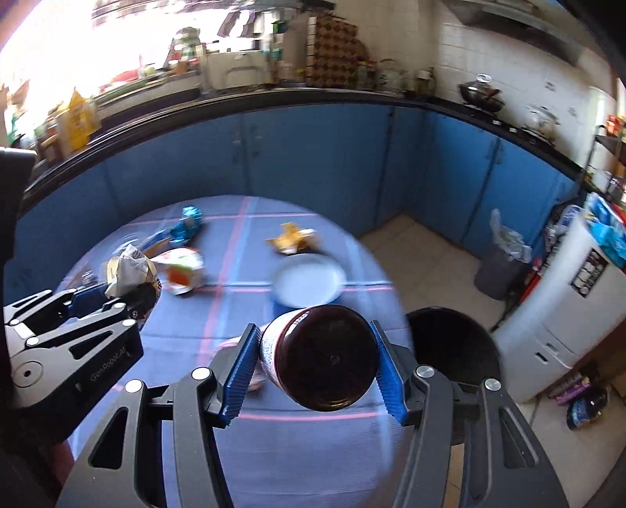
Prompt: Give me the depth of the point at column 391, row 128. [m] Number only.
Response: 0.954

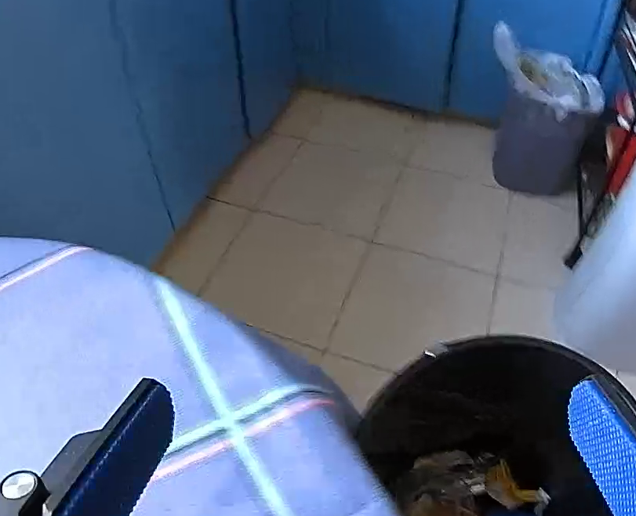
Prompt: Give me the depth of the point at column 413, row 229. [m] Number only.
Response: 1.125

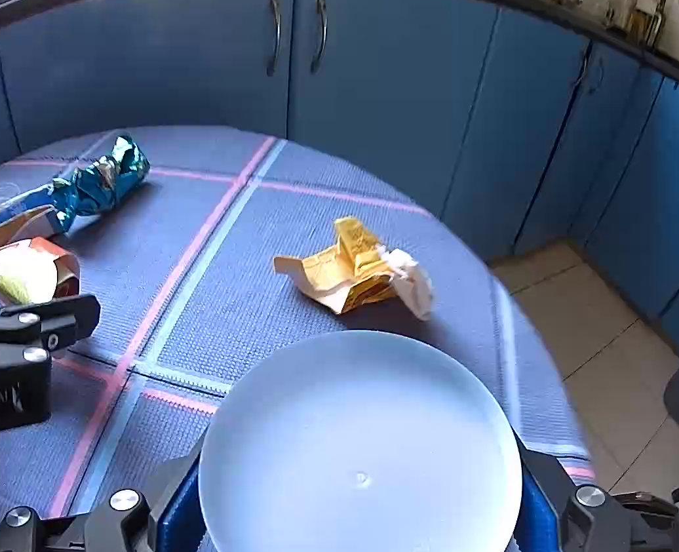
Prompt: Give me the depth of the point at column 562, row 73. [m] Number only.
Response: 0.735

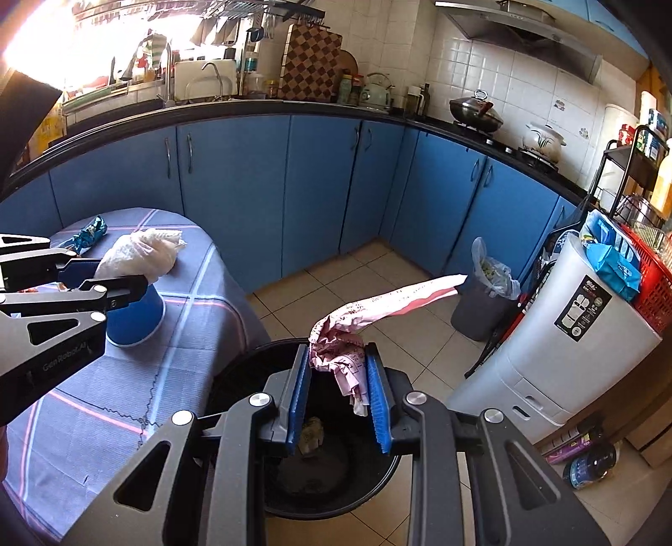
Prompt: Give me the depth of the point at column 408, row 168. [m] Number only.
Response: 1.228

